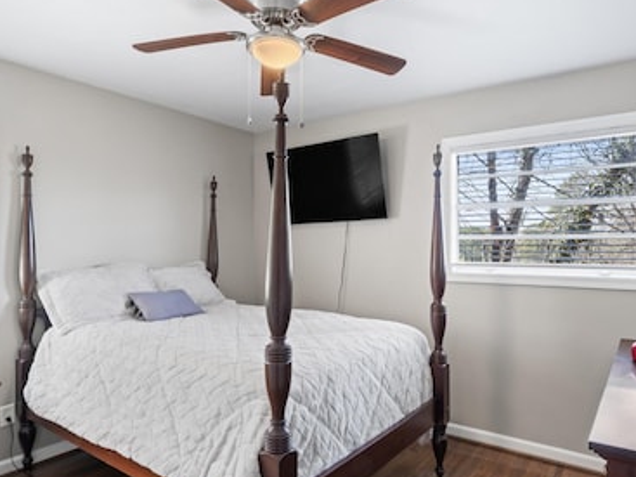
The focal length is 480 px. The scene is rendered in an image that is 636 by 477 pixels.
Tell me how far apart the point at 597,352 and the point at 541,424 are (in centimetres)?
60

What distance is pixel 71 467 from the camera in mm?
3068

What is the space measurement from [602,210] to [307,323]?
201 cm

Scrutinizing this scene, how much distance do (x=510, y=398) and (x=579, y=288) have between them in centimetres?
88

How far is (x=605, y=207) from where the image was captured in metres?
2.97

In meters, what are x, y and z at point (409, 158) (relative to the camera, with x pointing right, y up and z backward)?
(0.72, 0.62, -3.66)

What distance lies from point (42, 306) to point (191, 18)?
6.58ft

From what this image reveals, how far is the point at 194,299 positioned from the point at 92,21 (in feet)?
6.40

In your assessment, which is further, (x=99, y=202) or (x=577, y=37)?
(x=99, y=202)

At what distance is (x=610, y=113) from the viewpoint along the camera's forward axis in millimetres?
2852

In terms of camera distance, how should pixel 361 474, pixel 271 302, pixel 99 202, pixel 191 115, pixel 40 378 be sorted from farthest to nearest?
1. pixel 191 115
2. pixel 99 202
3. pixel 40 378
4. pixel 361 474
5. pixel 271 302

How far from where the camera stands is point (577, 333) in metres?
2.96

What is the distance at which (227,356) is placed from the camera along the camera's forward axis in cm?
217

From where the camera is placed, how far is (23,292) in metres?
2.97

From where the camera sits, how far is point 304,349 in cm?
230

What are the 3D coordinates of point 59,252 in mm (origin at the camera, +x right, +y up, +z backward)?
(-1696, -92, -3200)

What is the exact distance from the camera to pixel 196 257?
4.08 m

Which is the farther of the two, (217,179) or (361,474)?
(217,179)

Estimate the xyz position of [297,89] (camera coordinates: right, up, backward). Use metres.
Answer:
(-0.14, 1.06, -3.38)

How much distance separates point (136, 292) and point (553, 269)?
2.80 m

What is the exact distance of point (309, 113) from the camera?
4.00 metres

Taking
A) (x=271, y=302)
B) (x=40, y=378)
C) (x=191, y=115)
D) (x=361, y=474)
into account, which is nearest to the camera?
(x=271, y=302)

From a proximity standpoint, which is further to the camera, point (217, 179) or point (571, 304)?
point (217, 179)
